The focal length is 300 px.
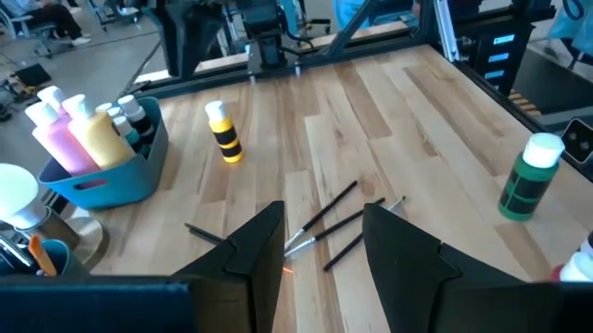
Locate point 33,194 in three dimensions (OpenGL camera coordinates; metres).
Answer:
(-0.289, -0.028, -0.325)

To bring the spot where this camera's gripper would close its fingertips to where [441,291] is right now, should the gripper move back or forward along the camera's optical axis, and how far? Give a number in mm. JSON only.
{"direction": "back", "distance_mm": 51}

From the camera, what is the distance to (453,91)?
20.77 inches

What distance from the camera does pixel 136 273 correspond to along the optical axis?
14.26 inches

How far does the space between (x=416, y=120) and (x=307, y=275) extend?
31.1cm

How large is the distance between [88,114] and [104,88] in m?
3.275

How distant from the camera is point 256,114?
0.591 m

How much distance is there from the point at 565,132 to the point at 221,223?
44.9 centimetres

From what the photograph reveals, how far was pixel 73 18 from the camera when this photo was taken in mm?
4460

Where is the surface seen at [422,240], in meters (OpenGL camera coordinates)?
(0.031, -0.018, -0.075)

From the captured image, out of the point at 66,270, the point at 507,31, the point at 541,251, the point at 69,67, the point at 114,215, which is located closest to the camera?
the point at 66,270

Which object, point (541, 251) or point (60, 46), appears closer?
point (541, 251)

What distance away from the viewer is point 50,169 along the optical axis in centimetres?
42.5

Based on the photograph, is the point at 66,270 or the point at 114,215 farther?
the point at 114,215

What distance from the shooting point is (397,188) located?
39.0 centimetres

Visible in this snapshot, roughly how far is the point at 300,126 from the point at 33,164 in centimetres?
276.3

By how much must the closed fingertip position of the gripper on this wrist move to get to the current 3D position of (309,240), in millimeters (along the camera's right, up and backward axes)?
(2, -66, -242)

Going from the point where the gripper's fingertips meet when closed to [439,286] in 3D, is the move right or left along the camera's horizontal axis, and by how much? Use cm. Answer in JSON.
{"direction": "right", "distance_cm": 1.8}

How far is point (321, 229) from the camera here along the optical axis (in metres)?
0.364

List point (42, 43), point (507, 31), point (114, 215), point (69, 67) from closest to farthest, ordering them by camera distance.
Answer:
point (114, 215) → point (507, 31) → point (69, 67) → point (42, 43)

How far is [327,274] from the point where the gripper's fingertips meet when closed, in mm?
231

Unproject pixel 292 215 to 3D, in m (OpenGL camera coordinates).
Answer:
(-0.008, -0.060, -0.389)

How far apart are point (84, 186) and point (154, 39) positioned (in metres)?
4.366

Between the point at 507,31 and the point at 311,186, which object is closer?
the point at 311,186

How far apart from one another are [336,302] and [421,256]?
256 millimetres

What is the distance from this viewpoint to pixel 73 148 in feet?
1.310

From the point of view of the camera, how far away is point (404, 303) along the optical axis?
7.4cm
